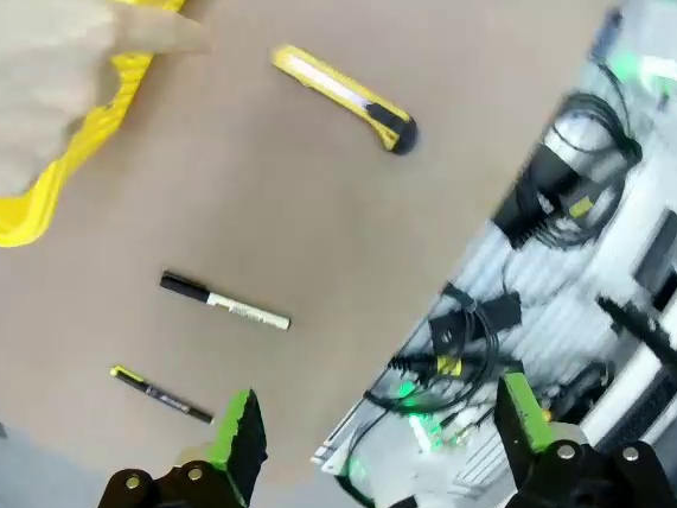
nearer the camera? the surface at x=75, y=317 or the surface at x=664, y=405 the surface at x=75, y=317
the depth at the surface at x=447, y=217, in centimetres? 42.0cm
Which is closer: the surface at x=536, y=380, the surface at x=49, y=354? the surface at x=49, y=354
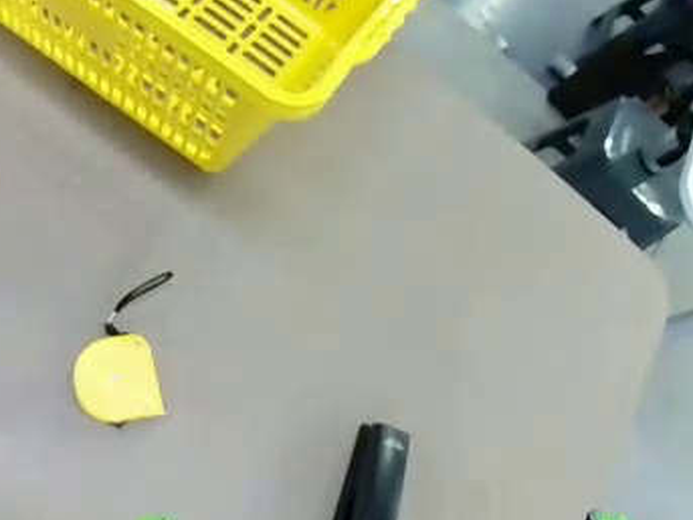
the depth at the surface at x=41, y=373, in centimetres? 48.3cm
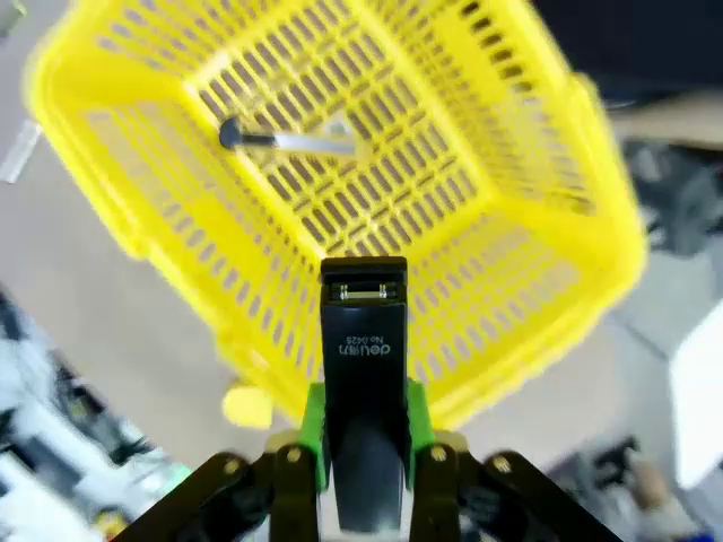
the depth at the surface at x=689, y=316, in centimetres? 162.4cm
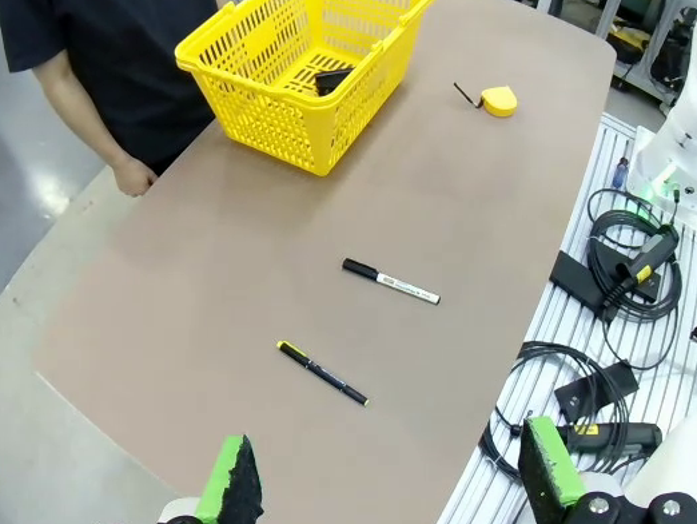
the depth at the surface at x=378, y=218, in centimetres? 69.0cm
